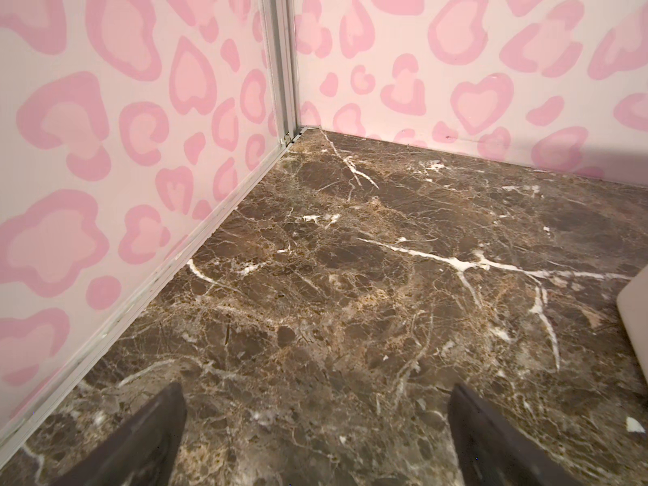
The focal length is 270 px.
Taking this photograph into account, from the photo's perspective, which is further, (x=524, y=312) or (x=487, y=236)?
(x=487, y=236)

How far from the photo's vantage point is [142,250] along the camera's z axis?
1.003 feet

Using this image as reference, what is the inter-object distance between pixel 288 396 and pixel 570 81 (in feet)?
1.474

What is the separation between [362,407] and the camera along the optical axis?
0.623 feet

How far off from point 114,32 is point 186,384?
28.3 centimetres

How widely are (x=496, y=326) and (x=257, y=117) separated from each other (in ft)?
1.349

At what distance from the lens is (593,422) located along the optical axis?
0.185m

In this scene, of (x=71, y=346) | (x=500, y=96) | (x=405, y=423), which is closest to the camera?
(x=405, y=423)

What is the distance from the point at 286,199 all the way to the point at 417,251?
16.6 cm

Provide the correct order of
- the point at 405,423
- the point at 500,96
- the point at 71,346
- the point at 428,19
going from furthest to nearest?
the point at 500,96 > the point at 428,19 > the point at 71,346 > the point at 405,423

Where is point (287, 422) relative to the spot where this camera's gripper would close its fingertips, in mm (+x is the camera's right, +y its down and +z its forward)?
(-21, 63, 90)

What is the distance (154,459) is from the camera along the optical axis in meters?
0.077

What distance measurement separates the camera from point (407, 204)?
13.00 inches

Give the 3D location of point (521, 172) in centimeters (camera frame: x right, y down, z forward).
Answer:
(25.8, -8.6, 36.7)

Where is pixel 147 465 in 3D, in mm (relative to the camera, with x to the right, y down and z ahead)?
(-50, 59, 75)

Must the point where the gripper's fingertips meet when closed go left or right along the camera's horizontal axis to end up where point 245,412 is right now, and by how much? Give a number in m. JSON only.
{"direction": "left", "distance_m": 0.051}

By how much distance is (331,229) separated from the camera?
11.97 inches

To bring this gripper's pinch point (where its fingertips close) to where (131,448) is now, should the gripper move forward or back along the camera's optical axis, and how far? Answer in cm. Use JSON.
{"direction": "back", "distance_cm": 2.7}

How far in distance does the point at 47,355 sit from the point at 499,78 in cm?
57.5

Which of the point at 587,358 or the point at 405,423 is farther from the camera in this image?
the point at 587,358

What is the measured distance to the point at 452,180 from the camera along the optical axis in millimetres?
358

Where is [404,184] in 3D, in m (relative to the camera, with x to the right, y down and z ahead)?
(0.103, -0.071, 0.356)

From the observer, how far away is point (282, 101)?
462 millimetres

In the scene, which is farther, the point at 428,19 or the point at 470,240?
the point at 428,19

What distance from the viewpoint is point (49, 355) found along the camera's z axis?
242 millimetres

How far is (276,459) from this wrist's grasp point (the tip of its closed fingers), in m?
0.111

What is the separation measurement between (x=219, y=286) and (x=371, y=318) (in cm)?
14.5
